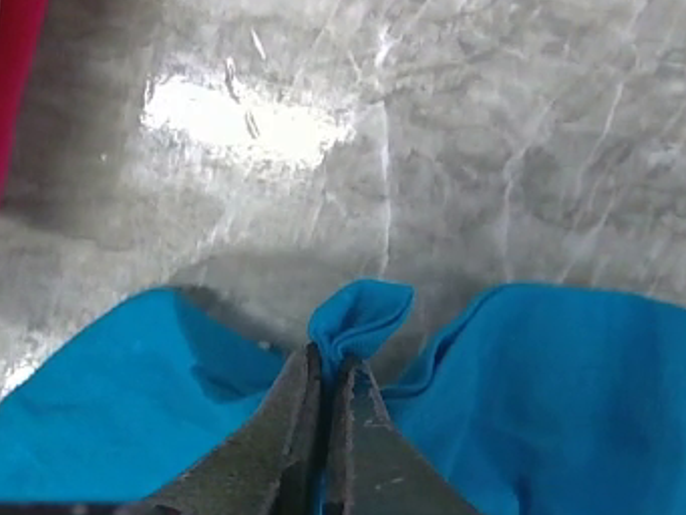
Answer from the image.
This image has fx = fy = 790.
Which object, the spot at pixel (604, 449) or the spot at pixel (385, 306), has more distance to the camera?

the spot at pixel (604, 449)

How far is the spot at pixel (260, 487) from me, looking through this camera? No need to be exact.

8 cm

Along the viewing direction, how far away is the spot at pixel (572, 467)? No need to be exact.

21 cm

How far from the camera would you say the spot at pixel (417, 51) is? No need to be exact.

21 cm

Work out how far the spot at pixel (513, 298) is from the camera's viewpoint. No need to be exact.

21 cm

